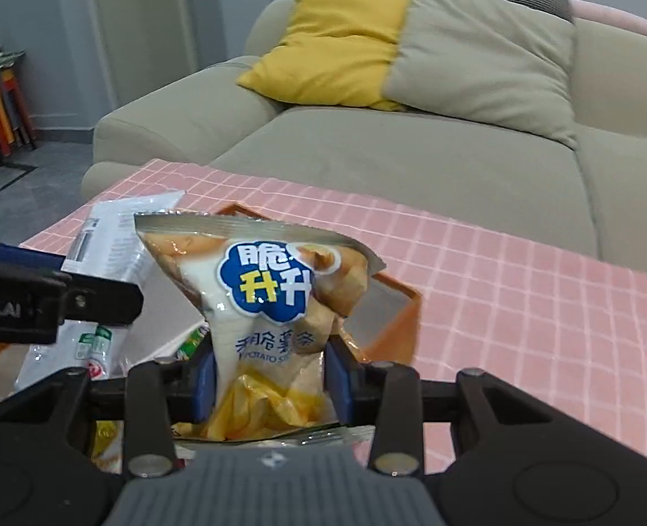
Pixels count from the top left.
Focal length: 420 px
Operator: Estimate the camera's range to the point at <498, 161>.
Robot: 690 mm
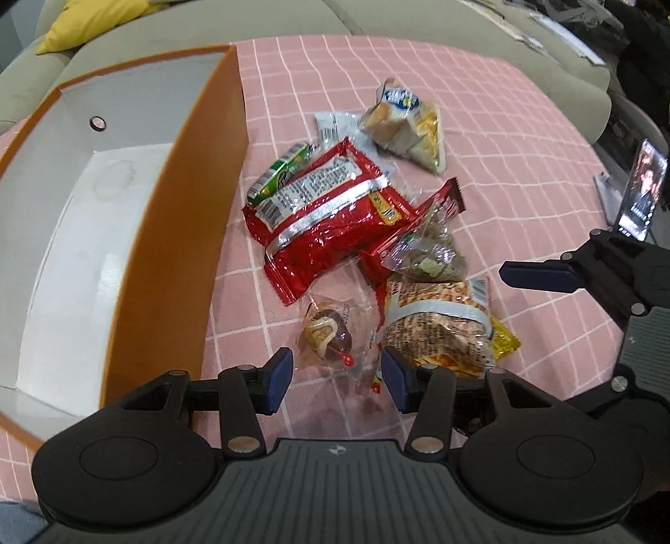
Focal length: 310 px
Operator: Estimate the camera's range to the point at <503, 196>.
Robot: 294 mm
